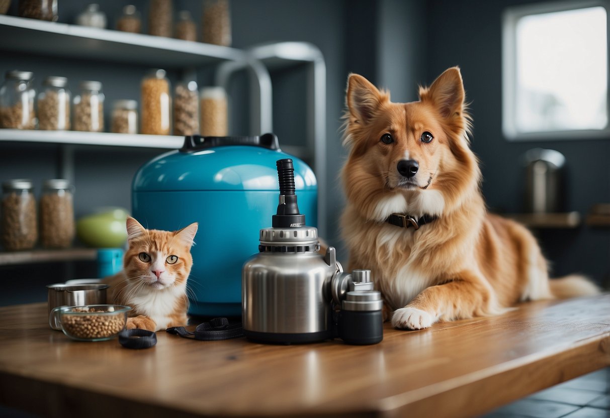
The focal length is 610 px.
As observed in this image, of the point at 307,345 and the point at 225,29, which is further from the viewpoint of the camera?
the point at 225,29

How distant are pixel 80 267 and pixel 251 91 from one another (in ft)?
4.28

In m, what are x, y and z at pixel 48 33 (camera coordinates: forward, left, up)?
(2.54, 1.07, 0.73)

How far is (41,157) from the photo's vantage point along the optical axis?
9.45ft

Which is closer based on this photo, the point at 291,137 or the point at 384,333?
the point at 384,333

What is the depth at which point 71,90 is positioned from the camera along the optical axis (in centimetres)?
302

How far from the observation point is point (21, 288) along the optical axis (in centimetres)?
283

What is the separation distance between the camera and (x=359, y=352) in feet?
2.92

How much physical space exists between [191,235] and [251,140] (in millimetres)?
270

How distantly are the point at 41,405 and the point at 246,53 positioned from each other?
9.10ft

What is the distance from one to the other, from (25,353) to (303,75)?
126 inches

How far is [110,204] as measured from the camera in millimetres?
3158

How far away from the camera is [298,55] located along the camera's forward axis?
3443 mm

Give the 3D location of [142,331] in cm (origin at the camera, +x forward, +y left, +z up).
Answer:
(100, 27, -20)

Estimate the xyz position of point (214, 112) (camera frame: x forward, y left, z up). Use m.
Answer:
(3.06, 0.45, 0.48)

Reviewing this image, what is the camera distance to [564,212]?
14.2 ft

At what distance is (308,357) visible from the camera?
85cm

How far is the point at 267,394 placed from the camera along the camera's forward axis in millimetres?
667

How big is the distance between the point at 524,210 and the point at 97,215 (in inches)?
117

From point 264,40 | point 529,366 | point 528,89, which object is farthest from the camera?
point 528,89

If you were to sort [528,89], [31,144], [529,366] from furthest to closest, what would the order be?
[528,89] → [31,144] → [529,366]

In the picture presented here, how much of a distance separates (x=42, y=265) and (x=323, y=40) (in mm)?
2524
